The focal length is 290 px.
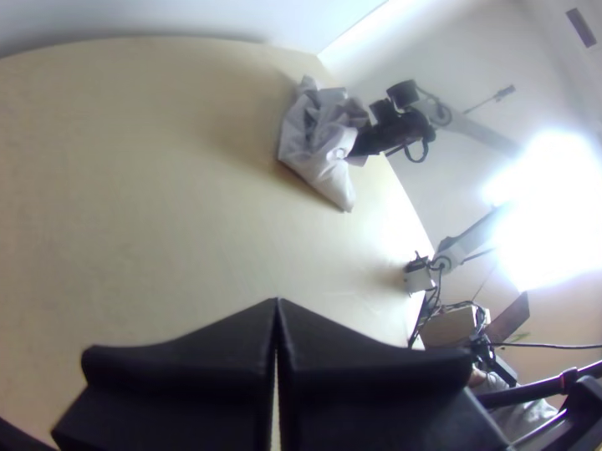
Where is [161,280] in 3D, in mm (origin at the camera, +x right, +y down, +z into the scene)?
(-138, 55, 260)

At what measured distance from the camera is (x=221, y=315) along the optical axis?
0.296 meters

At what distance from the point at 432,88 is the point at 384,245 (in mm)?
1196

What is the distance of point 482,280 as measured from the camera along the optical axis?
164.4 centimetres

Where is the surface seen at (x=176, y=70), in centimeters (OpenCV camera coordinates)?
(-18.8, -24.5, 37.3)

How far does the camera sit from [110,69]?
0.286 m

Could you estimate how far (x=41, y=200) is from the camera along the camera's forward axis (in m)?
0.189

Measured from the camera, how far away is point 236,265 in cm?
33.4

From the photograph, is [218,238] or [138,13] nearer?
[218,238]

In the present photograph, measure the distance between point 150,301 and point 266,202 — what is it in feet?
0.718

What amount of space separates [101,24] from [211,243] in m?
0.472

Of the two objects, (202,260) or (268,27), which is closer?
(202,260)

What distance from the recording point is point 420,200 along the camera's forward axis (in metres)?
1.562

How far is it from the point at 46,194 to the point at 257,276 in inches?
10.30

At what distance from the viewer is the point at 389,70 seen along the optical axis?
4.766 ft

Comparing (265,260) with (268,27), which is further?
(268,27)

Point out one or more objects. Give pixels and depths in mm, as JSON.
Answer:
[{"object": "t-shirt", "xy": [323, 149], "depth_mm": 481}]

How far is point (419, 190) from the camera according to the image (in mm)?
1540
